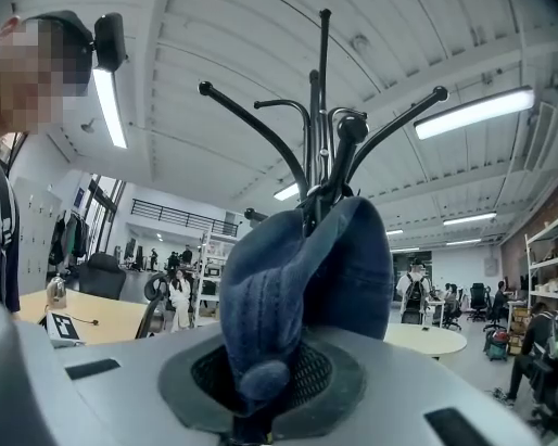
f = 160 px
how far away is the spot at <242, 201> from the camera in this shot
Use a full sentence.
The estimated depth of the spot at <242, 201> from the camera is 358.8 centimeters.

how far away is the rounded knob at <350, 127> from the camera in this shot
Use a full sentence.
The estimated depth of the rounded knob at <350, 127> from the camera is 10.4 centimeters.

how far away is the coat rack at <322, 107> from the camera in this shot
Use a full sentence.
The estimated depth of the coat rack at <322, 107> from the camera is 26.7 centimeters.

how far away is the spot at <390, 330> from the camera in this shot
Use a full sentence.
The estimated depth of the spot at <390, 330> from the camera is 133.4 centimeters.

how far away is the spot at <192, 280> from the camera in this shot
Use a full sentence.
The estimated depth of the spot at <192, 280> from the camera is 301.2 centimeters.

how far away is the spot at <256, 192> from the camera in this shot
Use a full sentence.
The estimated depth of the spot at <256, 192> from the camera is 320.1 centimeters.

